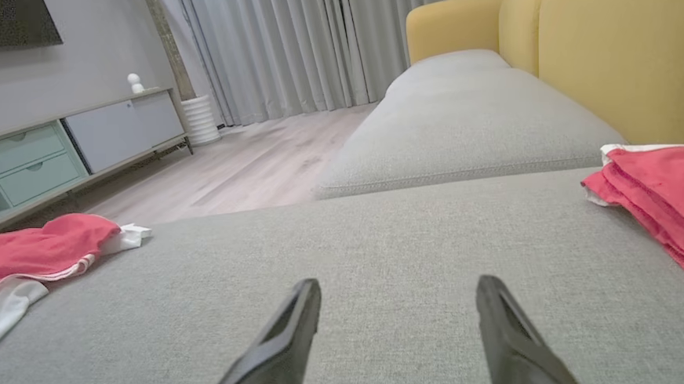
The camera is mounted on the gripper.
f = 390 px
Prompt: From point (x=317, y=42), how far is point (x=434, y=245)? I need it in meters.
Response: 3.72

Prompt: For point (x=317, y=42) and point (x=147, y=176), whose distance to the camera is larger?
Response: point (x=317, y=42)

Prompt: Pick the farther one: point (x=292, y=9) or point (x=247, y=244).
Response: point (x=292, y=9)

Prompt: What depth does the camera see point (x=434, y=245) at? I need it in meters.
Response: 0.30

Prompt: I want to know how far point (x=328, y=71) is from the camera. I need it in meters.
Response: 3.83

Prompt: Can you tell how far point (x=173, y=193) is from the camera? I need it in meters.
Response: 2.25

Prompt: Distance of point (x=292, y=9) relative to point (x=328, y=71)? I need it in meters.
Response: 0.57

